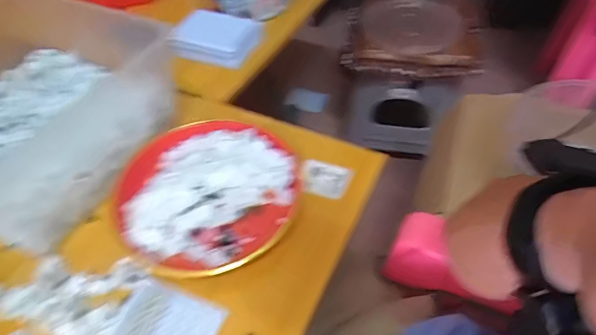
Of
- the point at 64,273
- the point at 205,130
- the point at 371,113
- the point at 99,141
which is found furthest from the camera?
the point at 371,113

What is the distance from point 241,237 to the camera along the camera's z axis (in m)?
0.43

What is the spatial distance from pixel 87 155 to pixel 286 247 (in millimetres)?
252

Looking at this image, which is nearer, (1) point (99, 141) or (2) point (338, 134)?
(1) point (99, 141)

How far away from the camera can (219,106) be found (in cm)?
56.4

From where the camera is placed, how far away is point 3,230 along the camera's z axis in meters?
0.38

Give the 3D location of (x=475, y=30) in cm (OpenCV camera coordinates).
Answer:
(44.2, -34.1, 97.4)

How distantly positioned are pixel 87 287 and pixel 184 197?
0.13 meters

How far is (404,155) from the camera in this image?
1036 millimetres

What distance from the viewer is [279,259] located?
1.362 feet

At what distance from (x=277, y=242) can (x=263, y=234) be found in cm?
1.9

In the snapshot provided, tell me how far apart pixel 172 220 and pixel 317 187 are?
0.561 feet

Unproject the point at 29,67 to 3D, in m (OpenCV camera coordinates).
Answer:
(-0.364, -0.136, 0.530)

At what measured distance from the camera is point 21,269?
437mm

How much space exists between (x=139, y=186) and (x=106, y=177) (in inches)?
1.44

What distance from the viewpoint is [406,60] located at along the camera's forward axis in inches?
33.01

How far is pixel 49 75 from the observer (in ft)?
1.75

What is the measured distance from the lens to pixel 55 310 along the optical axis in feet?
1.21

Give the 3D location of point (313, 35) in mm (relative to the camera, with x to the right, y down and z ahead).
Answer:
(61, -513, 1518)

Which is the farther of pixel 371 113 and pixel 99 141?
pixel 371 113

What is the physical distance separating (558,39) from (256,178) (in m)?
1.01

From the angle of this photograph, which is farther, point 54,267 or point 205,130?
point 205,130

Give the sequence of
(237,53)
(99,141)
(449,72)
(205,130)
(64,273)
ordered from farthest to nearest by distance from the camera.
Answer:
(449,72) > (237,53) > (205,130) > (99,141) > (64,273)
